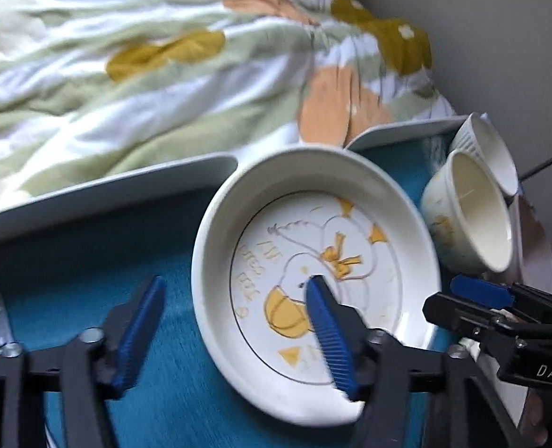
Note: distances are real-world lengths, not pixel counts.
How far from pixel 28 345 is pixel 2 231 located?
0.07m

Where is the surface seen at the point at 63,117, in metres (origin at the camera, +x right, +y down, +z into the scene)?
(-0.315, -0.160, 0.329)

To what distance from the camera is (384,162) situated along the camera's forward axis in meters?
0.26

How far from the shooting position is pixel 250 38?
1.472 feet

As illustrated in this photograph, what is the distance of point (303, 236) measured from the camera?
191mm

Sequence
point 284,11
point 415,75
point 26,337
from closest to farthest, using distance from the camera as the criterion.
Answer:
1. point 26,337
2. point 284,11
3. point 415,75

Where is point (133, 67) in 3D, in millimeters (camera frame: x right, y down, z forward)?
(-227, -259, 386)

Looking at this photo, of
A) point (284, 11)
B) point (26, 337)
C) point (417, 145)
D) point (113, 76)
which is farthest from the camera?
point (284, 11)

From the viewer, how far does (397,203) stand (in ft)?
0.67

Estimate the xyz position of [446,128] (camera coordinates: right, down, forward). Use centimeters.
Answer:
(22.1, -11.6, 31.0)

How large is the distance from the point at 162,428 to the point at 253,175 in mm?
156

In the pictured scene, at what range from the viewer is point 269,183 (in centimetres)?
17.7

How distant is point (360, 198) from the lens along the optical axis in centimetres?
20.8

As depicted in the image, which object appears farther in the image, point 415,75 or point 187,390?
point 415,75

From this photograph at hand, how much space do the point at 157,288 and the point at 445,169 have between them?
0.739ft

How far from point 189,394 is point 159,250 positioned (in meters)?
0.09

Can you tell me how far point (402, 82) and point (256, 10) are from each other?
1.411 ft

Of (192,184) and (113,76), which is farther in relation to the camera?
(113,76)

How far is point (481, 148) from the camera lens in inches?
12.18

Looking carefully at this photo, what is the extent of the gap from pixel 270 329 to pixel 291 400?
4.4 cm

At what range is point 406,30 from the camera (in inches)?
25.81

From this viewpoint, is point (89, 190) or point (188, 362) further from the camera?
point (188, 362)

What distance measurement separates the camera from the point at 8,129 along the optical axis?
11.29 inches
